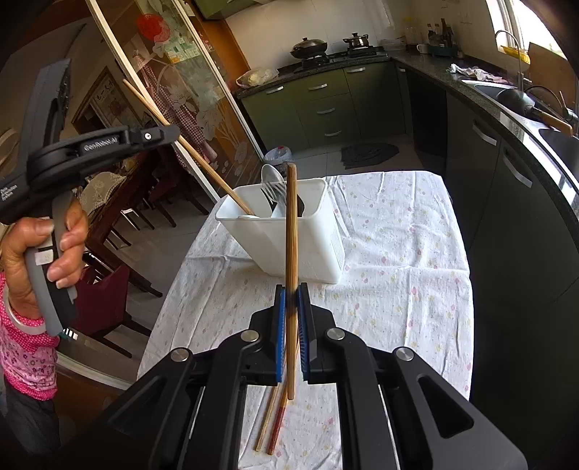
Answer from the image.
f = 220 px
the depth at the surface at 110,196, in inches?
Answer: The camera is 57.2 in from the surface at 110,196.
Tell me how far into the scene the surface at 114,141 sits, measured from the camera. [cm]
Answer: The depth is 10.8 cm.
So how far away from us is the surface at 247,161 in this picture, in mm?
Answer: The depth is 1719 mm.
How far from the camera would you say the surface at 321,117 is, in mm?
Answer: 1629 mm.
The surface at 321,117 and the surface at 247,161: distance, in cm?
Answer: About 71.8 cm apart.
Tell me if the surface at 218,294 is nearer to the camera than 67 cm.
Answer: yes
